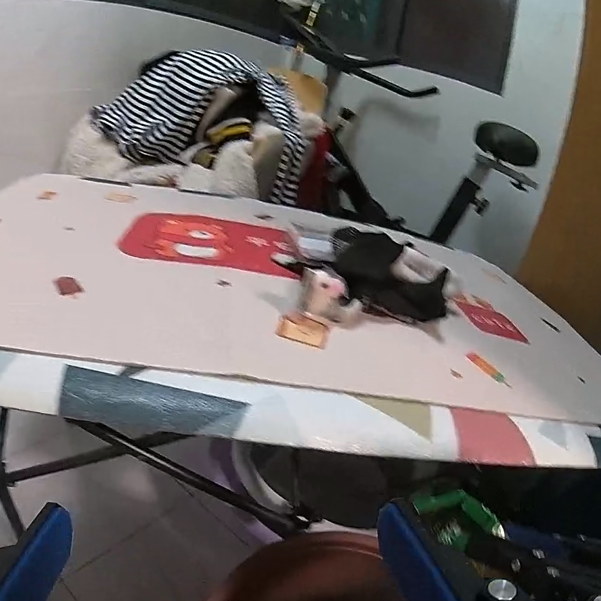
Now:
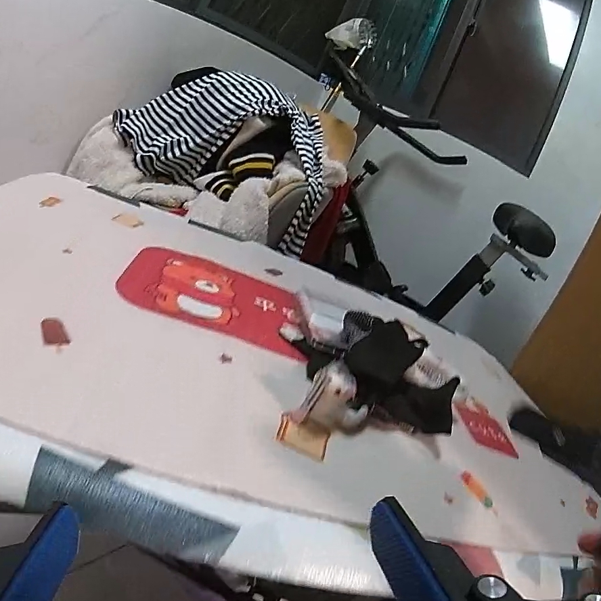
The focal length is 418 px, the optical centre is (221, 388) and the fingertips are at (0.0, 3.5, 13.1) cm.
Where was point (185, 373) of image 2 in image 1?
[188, 298]
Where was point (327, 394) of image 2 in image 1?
[316, 289]
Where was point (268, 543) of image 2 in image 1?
[278, 414]
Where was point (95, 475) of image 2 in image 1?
[117, 377]
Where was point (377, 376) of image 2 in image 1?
[365, 274]
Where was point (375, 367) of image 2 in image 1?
[361, 267]
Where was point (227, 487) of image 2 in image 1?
[235, 373]
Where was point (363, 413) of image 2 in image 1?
[357, 307]
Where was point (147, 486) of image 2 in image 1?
[163, 380]
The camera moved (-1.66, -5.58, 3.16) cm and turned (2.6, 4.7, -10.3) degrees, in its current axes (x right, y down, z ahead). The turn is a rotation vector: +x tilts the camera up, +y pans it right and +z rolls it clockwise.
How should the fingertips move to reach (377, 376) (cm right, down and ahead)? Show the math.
Match in image 1: (365, 274)
Lens distortion: too large to triangulate
Depth ≈ 33.8 cm
Right of the camera ≈ 13.2 cm
Down from the camera ≈ -1.0 cm
Offset = (right, down, depth) - fingertips = (13.2, -1.0, 33.8) - (0.0, 3.5, 13.1) = (13.2, -4.5, 20.7) cm
Between the fingers? no
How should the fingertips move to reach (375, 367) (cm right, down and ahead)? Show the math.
Match in image 1: (361, 267)
Lens distortion: too large to triangulate
Depth ≈ 34.6 cm
Right of the camera ≈ 13.3 cm
Down from the camera ≈ -1.8 cm
Offset = (right, down, depth) - fingertips = (13.3, -1.8, 34.6) - (0.0, 3.5, 13.1) = (13.3, -5.3, 21.5) cm
Between the fingers? no
